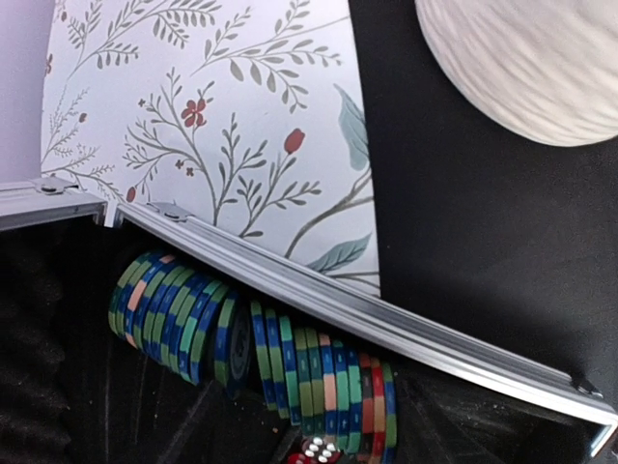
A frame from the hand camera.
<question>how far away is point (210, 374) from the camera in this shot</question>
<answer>Roughly 0.097 meters.</answer>
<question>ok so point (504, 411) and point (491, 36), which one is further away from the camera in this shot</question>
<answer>That would be point (504, 411).</answer>
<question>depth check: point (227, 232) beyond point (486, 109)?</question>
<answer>Yes</answer>
